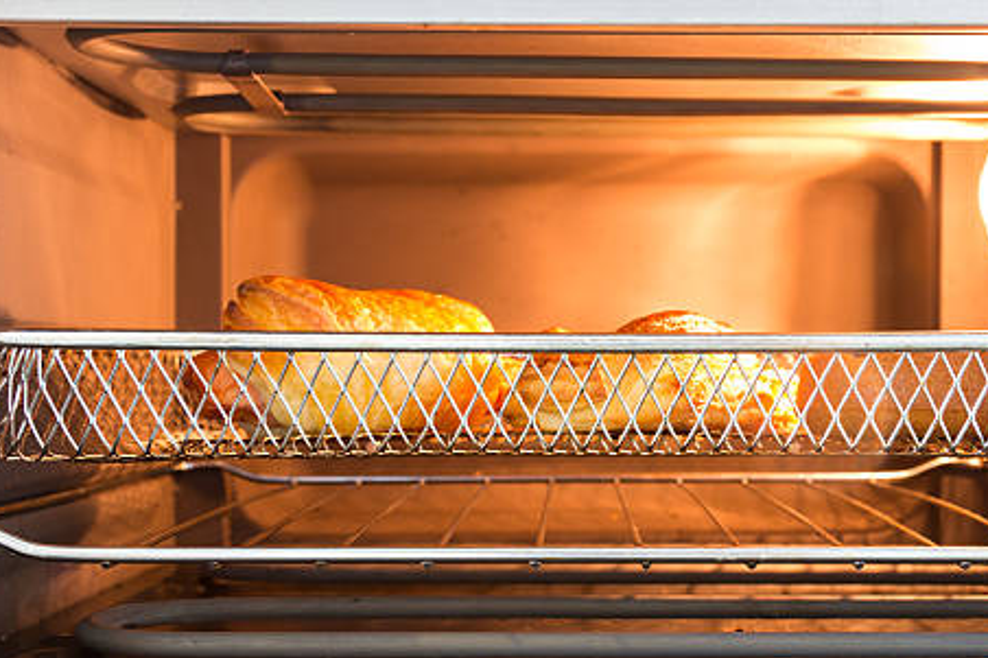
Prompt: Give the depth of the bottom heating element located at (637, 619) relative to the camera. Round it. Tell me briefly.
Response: Approximately 19 inches.

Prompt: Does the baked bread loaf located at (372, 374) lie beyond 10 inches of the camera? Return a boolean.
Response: true

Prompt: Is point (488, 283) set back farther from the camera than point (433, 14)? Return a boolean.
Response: true

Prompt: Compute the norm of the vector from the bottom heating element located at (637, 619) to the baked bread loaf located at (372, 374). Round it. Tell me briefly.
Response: Straight line: 4 inches.

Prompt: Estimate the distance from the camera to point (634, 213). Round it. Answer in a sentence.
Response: I'd estimate 25 inches.

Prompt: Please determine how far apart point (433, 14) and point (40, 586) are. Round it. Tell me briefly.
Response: approx 8 inches

